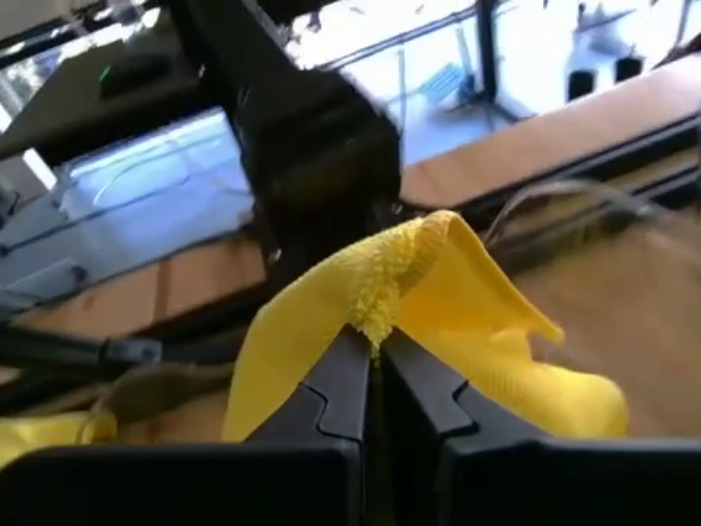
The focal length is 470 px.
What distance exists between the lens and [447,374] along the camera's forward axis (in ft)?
0.261

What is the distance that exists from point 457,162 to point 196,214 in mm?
1895

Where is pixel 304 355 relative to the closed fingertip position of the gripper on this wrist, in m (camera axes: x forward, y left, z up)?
(0.003, 0.017, -0.003)

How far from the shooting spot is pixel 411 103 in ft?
9.032

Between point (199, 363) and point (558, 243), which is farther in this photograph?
point (558, 243)

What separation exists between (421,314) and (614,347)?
0.687 ft

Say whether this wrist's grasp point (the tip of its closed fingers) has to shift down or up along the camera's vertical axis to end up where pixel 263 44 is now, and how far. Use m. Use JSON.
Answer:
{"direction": "up", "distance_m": 0.163}

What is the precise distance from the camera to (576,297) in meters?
0.311

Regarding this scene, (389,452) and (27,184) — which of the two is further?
(27,184)

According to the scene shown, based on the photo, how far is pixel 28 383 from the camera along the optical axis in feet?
1.134

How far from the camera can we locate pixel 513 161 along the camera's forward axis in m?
0.437

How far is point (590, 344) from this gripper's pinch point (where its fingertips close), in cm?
22.2

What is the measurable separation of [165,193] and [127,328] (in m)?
2.189

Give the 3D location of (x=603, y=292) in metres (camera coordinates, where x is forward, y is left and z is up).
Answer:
(0.309, -0.162, -0.019)

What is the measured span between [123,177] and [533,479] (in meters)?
3.029

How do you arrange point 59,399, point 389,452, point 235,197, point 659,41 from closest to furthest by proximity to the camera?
point 389,452
point 59,399
point 235,197
point 659,41

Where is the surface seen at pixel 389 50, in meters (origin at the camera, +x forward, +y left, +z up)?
(3.114, -0.251, 1.396)

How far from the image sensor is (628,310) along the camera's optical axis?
0.967 ft

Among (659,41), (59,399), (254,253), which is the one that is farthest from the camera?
(659,41)

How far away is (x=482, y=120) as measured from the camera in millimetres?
2405

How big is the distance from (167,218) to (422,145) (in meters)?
1.295

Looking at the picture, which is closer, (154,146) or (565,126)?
(565,126)

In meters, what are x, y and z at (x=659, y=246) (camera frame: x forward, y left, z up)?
(0.325, -0.207, 0.011)

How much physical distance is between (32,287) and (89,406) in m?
2.043

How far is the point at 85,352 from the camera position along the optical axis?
0.913ft

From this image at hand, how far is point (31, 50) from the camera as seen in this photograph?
7.208 feet

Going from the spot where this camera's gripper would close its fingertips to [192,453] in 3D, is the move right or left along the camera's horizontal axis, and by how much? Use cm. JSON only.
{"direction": "left", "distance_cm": 1.7}
